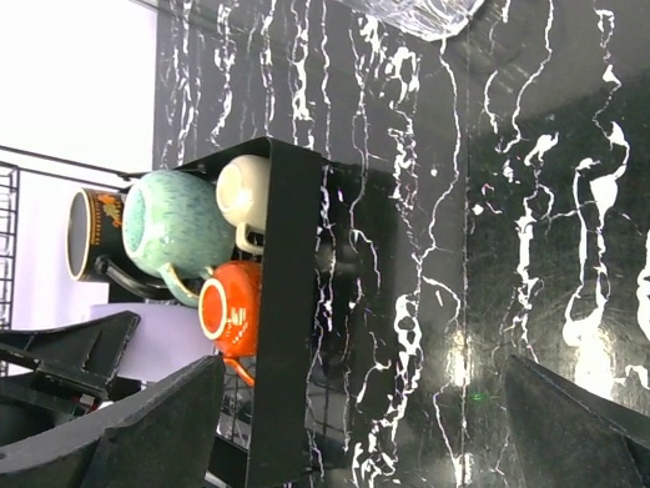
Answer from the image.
the orange handle at (233, 362) lateral position vs fingertips (metres; positive means right)	-0.109
the teal mug at (176, 231) lateral position vs fingertips (metres; count right as positive)	-0.173
the orange handle at (233, 362) approach depth from the jaw tips (metres)	0.144
tool tip to the teal mug at (176, 231) along axis (metres)	0.260
